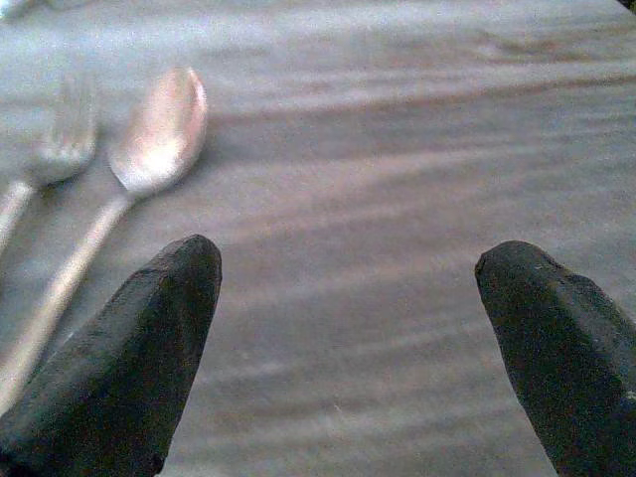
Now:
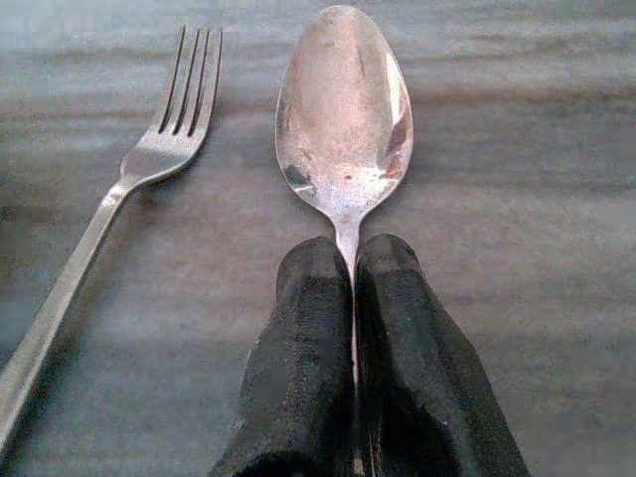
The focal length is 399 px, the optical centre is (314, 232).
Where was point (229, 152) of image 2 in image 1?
[111, 160]
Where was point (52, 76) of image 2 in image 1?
out of view
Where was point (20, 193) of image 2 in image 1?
out of view
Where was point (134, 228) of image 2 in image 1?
[42, 212]
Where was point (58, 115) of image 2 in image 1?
out of view
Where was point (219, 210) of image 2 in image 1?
[107, 195]
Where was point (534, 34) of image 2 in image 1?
[313, 81]
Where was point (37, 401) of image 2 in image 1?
out of view
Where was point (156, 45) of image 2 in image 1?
[43, 96]
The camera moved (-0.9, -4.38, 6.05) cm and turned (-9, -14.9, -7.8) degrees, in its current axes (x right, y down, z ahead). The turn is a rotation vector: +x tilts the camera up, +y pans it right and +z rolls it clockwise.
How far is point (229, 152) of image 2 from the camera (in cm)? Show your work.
Match in image 1: (111, 160)
Lens distortion: small
With the camera's turn undone = (111, 160) rotated by (9, 14.9, 7.8) degrees = (238, 83)
Parallax in y = 83 − 152 = -69 px
Pixels from centre = 83 − 232 = -149 px
Depth = (focal length × move down − pixels from centre × move ahead) ÷ parallax = (399 × (-4.38) − (-149) × 6.05) ÷ (-69) = (-1747.62 − (-901.45)) ÷ (-69) = -846.17 ÷ (-69) = 12.3 cm
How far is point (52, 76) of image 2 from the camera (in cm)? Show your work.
Match in image 1: out of view, so can't triangulate
Estimated depth ≈ 15.3 cm
